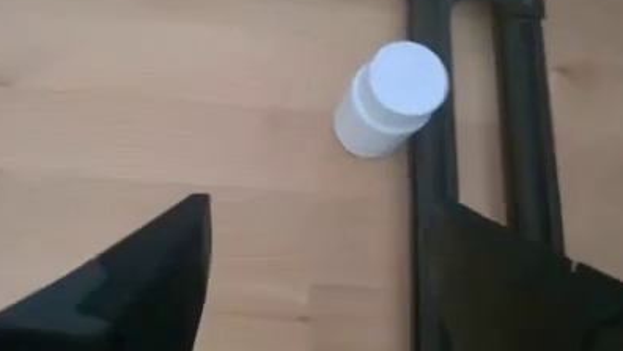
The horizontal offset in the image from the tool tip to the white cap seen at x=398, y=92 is 47 millimetres right.
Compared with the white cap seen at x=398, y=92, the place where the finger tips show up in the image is lower.
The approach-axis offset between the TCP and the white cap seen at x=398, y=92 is 119 millimetres.
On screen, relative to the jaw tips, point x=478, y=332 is lower.
